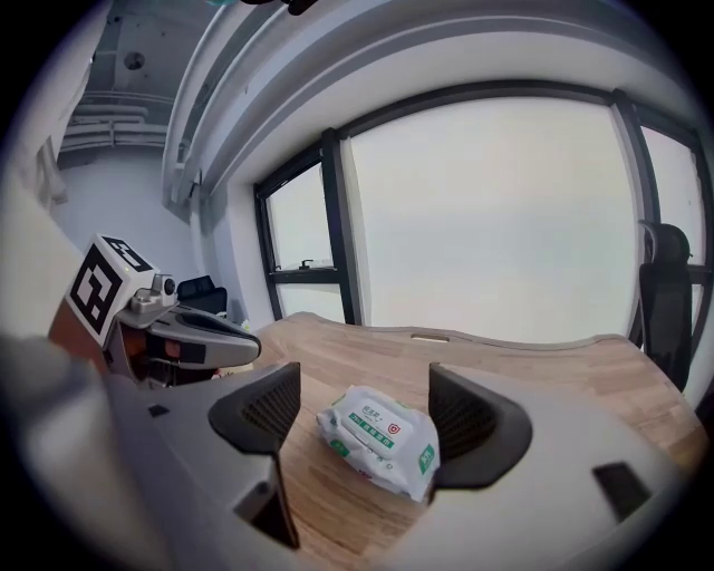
Depth to point (392, 280), please. In mm, please. Roughly is fine. -> Approximately 924 millimeters
Is point (441, 413) farther from the camera than point (221, 187), or is it the other way around? -> Point (221, 187)
Next, the distance between the wet wipes pack at (378, 437) and point (353, 153). In mm, please. Roughly is fine. -> Approximately 1175 millimeters
Where along the depth axis is the wet wipes pack at (378, 437), counting from the camera (mm)? Roughly is fine. -> Approximately 181 millimeters
Which of these is closer to the viewer: point (251, 233) or point (339, 286)? -> Point (339, 286)
If I'm looking through this camera, how far away is point (353, 153) (mm)? Roughly is fine. -> Approximately 840 millimeters
What's the z-distance of point (329, 317) from the camera (mm)? Roughly is fine. -> Approximately 1194 millimeters
